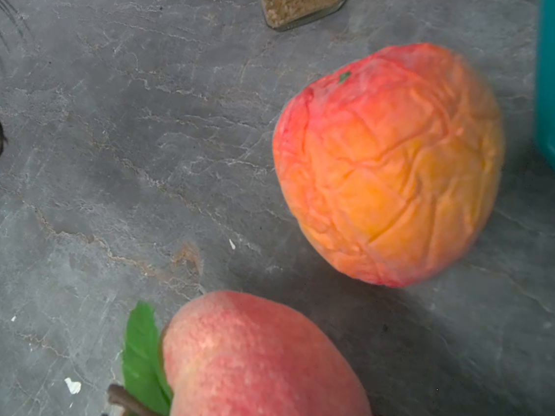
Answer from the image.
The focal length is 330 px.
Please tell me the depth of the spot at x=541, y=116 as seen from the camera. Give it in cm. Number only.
12.5
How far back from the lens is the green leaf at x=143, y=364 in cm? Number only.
9.2
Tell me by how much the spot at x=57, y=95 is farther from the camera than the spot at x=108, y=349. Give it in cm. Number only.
10.2
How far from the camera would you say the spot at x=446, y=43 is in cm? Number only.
17.8
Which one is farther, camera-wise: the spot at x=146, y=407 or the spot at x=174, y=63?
spot at x=174, y=63
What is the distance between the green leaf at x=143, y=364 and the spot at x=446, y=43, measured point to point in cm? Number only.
19.3
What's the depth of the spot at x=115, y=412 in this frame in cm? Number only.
14.4
